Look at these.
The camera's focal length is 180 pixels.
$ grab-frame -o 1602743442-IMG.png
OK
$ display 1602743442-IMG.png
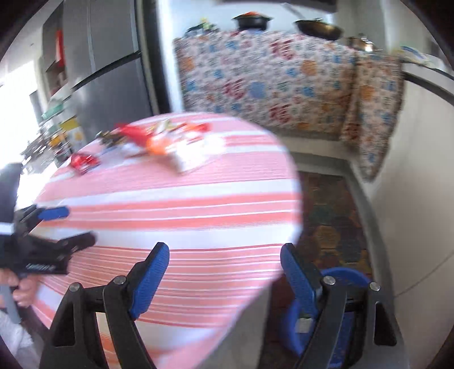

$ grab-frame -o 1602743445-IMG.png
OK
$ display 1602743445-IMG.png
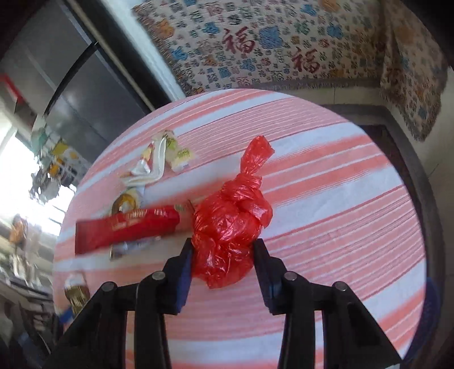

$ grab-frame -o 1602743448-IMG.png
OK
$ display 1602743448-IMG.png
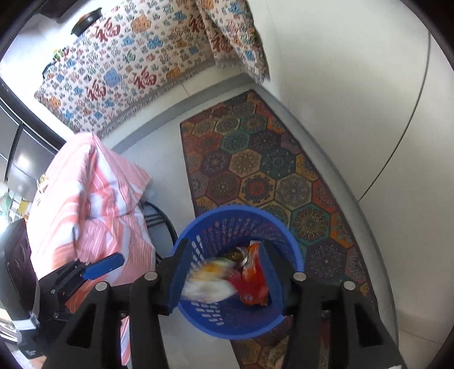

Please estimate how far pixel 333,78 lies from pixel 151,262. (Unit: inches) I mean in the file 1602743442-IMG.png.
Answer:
Straight line: 38.1 inches.
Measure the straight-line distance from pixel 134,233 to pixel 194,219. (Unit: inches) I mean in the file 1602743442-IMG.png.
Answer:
About 3.1 inches apart.
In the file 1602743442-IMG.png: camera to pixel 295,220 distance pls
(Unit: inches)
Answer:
Estimated at 7.8 inches.
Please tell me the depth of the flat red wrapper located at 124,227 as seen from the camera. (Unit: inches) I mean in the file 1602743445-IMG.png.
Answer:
About 5.2 inches from the camera.
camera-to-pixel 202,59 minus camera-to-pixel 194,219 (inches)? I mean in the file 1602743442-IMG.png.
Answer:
18.0 inches more distance.
